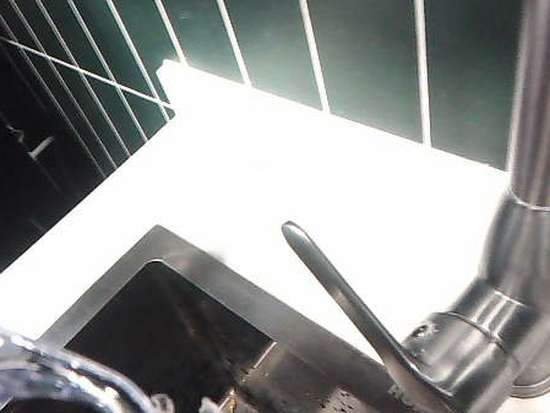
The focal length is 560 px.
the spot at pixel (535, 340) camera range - 0.240 metres
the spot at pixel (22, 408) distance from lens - 0.375 metres
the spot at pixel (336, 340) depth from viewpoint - 0.341 metres
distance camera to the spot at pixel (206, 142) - 0.500 metres
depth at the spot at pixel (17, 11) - 0.656 metres
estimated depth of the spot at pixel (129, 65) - 0.558 metres
